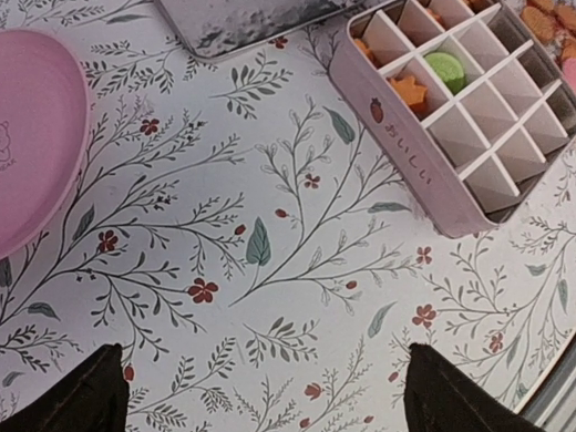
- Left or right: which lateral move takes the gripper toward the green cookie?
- right
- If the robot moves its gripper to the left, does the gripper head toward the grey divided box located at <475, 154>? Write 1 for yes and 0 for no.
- 0
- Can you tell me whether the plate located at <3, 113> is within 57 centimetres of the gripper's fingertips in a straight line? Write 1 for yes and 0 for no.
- 1
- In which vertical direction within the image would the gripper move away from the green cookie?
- down
